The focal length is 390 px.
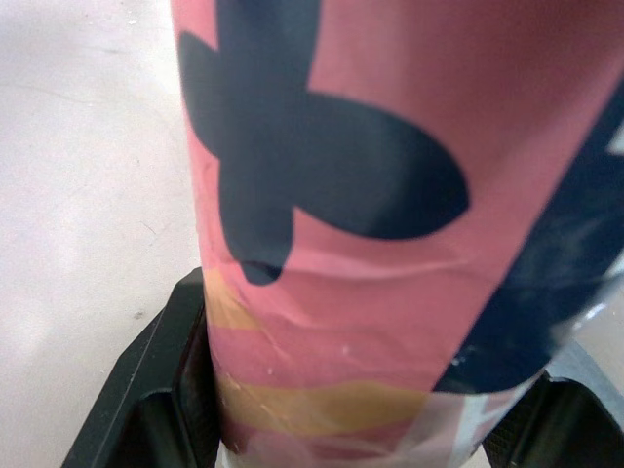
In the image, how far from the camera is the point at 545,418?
0.063 m

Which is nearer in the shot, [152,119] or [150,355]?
[150,355]

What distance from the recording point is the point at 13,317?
9.5 cm

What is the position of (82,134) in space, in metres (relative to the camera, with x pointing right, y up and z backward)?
(-0.077, 0.033, -0.127)

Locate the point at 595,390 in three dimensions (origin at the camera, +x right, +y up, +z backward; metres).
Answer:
(0.043, -0.024, -0.059)

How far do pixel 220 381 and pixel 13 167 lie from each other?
10.3 cm

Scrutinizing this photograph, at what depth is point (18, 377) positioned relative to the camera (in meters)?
0.089

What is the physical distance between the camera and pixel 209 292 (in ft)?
0.198

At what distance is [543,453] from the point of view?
0.211ft

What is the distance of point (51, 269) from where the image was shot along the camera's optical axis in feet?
0.337

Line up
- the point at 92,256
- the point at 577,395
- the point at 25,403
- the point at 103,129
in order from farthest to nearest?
the point at 103,129, the point at 92,256, the point at 25,403, the point at 577,395

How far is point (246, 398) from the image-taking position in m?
0.061

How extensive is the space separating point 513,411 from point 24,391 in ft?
0.338

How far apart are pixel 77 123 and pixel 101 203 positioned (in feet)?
0.114

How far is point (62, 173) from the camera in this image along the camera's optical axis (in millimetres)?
119

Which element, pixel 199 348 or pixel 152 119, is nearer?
pixel 199 348

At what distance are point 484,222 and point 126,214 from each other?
0.335 feet
